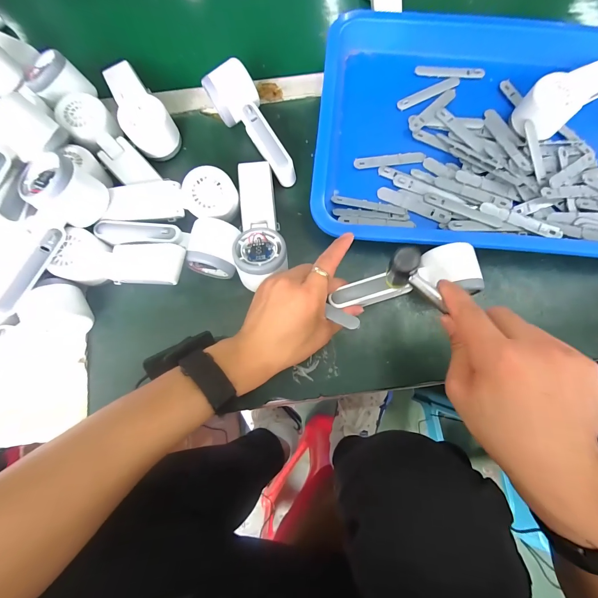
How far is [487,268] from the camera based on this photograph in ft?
1.139

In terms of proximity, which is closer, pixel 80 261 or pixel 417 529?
pixel 417 529

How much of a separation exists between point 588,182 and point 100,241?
59.6 centimetres

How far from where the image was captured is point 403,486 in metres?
0.295

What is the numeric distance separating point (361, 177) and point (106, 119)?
329mm

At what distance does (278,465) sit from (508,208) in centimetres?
52.5

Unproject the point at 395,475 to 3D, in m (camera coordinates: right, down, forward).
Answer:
(0.103, 0.188, 0.298)

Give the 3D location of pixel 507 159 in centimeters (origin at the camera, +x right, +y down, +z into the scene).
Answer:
(26.0, -17.3, 35.5)

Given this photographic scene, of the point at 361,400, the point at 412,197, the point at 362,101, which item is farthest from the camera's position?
the point at 361,400

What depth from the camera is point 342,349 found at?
335 millimetres

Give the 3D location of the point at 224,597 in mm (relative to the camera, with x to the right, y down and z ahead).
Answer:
(-68, 275, 258)

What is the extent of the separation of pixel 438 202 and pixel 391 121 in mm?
141

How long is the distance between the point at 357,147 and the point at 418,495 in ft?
1.396

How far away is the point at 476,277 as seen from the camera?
0.298 meters

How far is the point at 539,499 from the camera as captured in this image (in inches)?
7.08

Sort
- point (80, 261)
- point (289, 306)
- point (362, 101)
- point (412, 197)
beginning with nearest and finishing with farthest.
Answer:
point (289, 306) → point (80, 261) → point (412, 197) → point (362, 101)

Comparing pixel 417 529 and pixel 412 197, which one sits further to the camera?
pixel 412 197

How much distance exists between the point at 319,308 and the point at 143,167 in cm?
29.9

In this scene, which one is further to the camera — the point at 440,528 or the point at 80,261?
the point at 80,261

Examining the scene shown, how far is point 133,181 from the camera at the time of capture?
357mm

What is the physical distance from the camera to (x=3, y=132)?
1.032 ft

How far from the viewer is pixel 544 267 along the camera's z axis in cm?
34.5

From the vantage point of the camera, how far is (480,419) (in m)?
0.193
